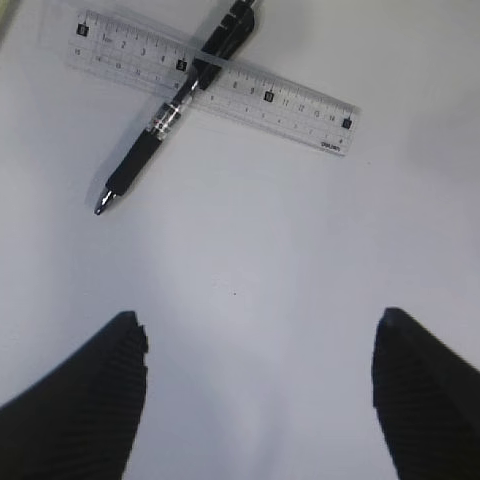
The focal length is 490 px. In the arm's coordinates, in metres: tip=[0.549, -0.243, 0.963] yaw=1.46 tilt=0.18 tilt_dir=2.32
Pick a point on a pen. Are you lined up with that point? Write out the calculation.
Pen: pixel (234, 30)
Where the gripper would land: (216, 181)
Error right in the picture ~ 0.011 m
Error up in the picture ~ 0.081 m
Picture right, in the arm's axes = (cos(yaw), sin(yaw)) = (cos(1.46), sin(1.46)) = (0.111, 0.994)
Picture up, in the arm's axes = (-sin(yaw), cos(yaw)) = (-0.994, 0.111)
Move = error right * picture right + error up * picture up = 0.011 * (0.111, 0.994) + 0.081 * (-0.994, 0.111) = (-0.079, 0.020) m
Goal = tip + move = (0.549, -0.243) + (-0.079, 0.020) = (0.470, -0.223) m
Distance to move = sqrt((-0.079)**2 + 0.020**2) = 0.081 m
Lined up (within 0.02 m)? 0.081 >= 0.02, so no
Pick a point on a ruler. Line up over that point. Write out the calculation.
Ruler: pixel (123, 50)
Where the gripper would land: (216, 181)
Error right in the picture ~ -0.045 m
Error up in the picture ~ 0.070 m
Picture right, in the arm's axes = (cos(yaw), sin(yaw)) = (cos(1.46), sin(1.46)) = (0.111, 0.994)
Picture up, in the arm's axes = (-sin(yaw), cos(yaw)) = (-0.994, 0.111)
Move = error right * picture right + error up * picture up = -0.045 * (0.111, 0.994) + 0.070 * (-0.994, 0.111) = (-0.075, -0.037) m
Goal = tip + move = (0.549, -0.243) + (-0.075, -0.037) = (0.474, -0.280) m
Distance to move = sqrt((-0.075)**2 + (-0.037)**2) = 0.084 m
Already lined up (within 0.02 m)? 0.084 >= 0.02, so no
